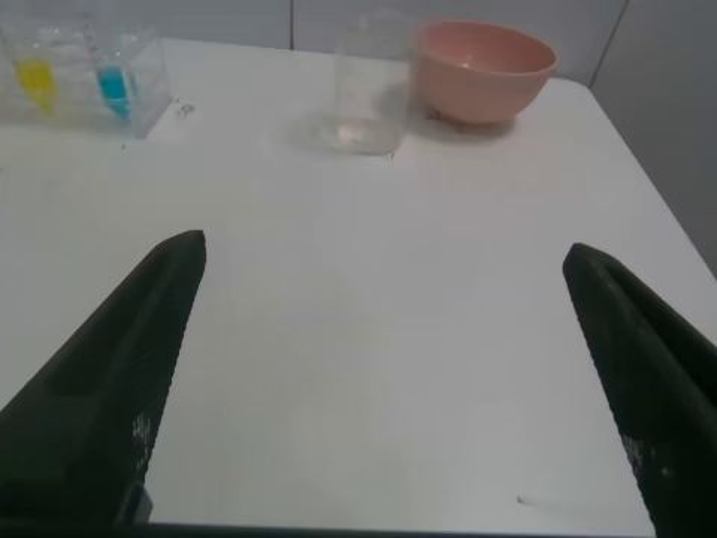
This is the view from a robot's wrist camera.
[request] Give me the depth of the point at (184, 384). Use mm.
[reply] 264 millimetres
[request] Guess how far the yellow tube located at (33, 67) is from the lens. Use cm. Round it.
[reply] 42 centimetres
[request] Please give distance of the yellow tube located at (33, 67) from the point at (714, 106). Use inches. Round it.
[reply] 31 inches
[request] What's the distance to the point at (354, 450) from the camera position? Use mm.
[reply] 247 millimetres
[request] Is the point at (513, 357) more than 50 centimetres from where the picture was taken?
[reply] No
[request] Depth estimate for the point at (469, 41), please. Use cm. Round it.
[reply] 54 centimetres
